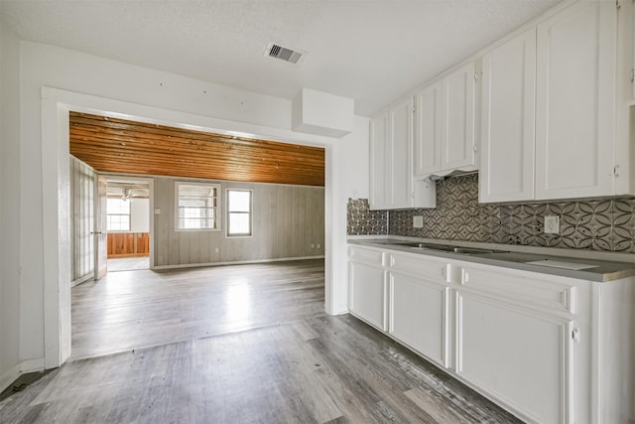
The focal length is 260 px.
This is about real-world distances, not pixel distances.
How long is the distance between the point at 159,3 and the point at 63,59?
1.17 m

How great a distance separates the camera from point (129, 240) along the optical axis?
9.12 m

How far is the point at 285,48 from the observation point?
212cm

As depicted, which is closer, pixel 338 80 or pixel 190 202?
pixel 338 80

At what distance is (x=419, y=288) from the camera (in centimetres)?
227

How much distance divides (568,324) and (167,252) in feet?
24.3

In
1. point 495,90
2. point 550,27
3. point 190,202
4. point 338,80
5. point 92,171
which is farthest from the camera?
point 190,202

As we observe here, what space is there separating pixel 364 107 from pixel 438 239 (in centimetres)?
179

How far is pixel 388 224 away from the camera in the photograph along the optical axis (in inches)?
144

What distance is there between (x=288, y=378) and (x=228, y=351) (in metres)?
0.74

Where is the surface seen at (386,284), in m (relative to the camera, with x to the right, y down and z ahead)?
(0.70, 0.73, 2.65)

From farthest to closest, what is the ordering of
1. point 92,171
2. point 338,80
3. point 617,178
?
point 92,171 → point 338,80 → point 617,178

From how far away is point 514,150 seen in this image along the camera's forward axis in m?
1.88

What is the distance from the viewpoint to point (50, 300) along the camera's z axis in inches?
83.2

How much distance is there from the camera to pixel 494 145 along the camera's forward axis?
2.01 metres

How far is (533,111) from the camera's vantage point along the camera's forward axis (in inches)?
69.5

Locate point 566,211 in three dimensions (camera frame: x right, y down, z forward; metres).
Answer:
(1.75, -0.01, 1.85)

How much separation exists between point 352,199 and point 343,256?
2.47 ft

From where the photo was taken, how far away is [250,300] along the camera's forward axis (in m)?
3.95

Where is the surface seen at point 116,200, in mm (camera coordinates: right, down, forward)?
(-7310, -433, 9555)

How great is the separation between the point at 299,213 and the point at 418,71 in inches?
244

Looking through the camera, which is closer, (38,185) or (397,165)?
(38,185)

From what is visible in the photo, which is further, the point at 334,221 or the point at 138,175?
the point at 138,175
